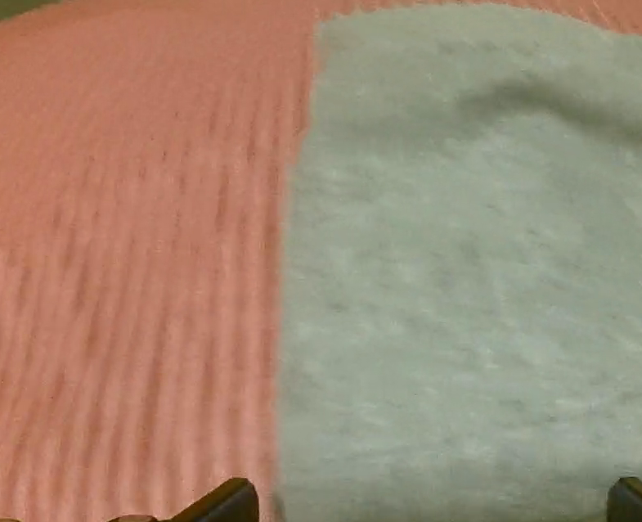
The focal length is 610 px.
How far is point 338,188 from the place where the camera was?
0.259 m

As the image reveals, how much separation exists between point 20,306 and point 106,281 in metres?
0.053

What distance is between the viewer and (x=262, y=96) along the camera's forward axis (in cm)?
36.0

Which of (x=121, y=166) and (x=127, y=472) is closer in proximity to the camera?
(x=127, y=472)

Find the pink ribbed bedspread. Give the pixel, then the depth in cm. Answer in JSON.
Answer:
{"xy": [20, 254], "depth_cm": 31.3}

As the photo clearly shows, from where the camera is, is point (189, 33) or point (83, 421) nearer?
point (83, 421)

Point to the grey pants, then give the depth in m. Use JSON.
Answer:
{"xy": [553, 254], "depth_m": 0.216}

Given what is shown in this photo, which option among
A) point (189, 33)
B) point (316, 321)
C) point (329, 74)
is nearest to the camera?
point (316, 321)

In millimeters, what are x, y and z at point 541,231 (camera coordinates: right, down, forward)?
(84, -12, 224)

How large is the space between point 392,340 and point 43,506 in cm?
15.7

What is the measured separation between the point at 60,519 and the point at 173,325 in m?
0.097

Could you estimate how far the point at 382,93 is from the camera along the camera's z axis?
285 millimetres

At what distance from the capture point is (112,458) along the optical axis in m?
0.224

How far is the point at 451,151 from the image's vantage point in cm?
26.0

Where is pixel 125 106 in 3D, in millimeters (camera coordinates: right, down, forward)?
(-132, -104, 384)

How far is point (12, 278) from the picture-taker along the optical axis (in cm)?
30.2

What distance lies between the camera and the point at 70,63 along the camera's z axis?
444 mm

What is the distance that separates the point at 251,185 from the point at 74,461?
6.24 inches

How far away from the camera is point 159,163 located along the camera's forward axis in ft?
1.105
